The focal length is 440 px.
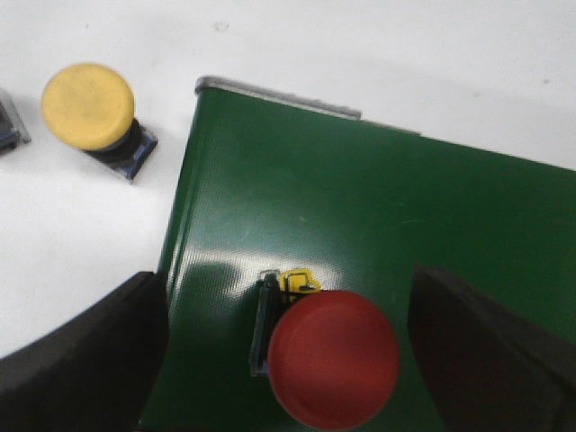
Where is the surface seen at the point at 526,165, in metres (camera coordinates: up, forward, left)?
(0.016, 0.228, -0.122)

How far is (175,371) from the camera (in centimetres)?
18.6

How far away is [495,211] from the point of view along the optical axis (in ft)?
0.727

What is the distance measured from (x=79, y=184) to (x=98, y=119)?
0.265ft

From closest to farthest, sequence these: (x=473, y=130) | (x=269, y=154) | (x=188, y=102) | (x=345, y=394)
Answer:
(x=345, y=394)
(x=269, y=154)
(x=188, y=102)
(x=473, y=130)

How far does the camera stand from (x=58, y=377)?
2.65 inches

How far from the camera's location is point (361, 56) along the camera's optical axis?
30.1 centimetres

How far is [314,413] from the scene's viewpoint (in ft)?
0.377

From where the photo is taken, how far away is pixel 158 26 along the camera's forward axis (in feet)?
0.924

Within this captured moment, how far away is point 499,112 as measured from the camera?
31.1 centimetres

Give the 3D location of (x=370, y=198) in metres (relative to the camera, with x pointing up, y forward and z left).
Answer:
(-0.001, 0.213, -0.039)

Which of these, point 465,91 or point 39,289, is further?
point 465,91

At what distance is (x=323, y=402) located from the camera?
115 millimetres

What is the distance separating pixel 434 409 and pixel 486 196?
10.4cm

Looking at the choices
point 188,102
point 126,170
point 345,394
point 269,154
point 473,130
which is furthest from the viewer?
point 473,130

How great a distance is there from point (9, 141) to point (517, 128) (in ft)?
1.051

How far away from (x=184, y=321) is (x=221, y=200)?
0.181ft

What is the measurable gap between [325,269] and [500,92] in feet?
0.666

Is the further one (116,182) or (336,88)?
(336,88)

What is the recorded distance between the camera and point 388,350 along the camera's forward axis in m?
0.121

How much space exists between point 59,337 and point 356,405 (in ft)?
0.249

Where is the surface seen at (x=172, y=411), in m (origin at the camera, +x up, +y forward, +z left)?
(-0.089, 0.183, 0.048)

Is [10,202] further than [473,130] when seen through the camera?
No
